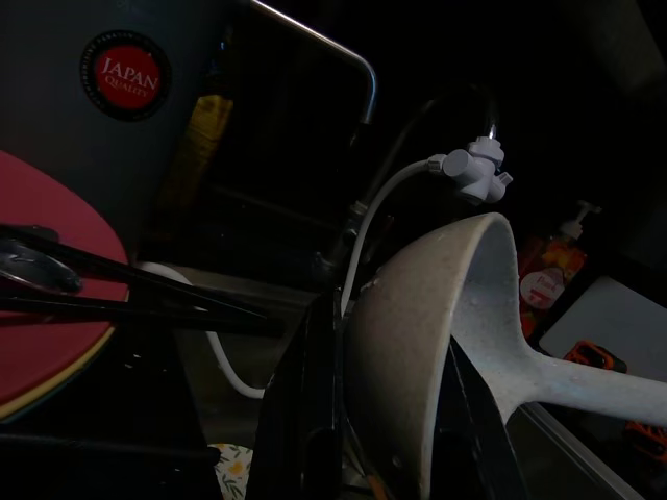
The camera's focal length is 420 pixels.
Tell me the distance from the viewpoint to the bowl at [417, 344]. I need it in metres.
0.068 m
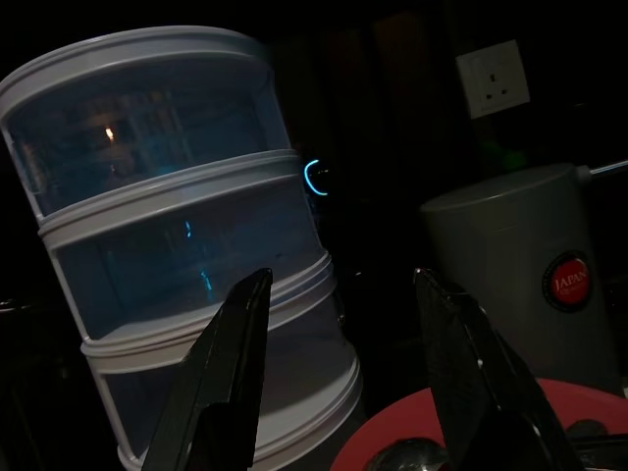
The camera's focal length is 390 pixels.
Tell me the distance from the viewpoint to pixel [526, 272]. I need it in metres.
0.305 m
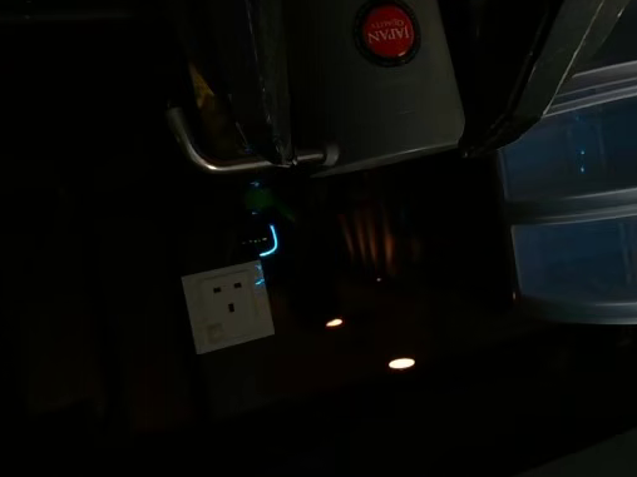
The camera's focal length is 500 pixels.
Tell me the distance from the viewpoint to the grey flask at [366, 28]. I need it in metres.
0.327 m
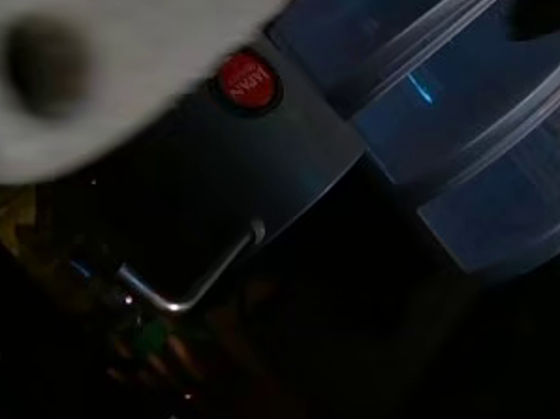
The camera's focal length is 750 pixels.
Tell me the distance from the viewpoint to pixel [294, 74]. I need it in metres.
0.471 m
